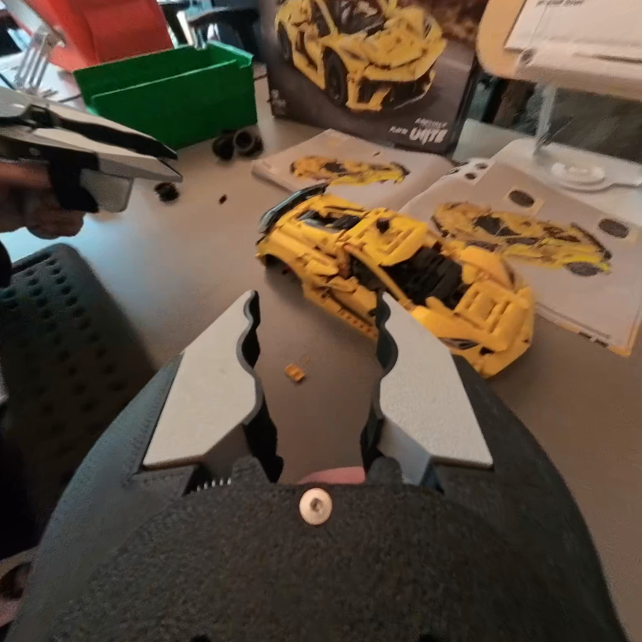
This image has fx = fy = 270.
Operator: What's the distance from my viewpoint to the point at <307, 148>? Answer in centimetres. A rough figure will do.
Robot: approx. 48 cm
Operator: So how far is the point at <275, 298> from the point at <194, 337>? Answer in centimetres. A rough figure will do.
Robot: approx. 9 cm
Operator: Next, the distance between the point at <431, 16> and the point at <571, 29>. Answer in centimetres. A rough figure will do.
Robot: approx. 17 cm
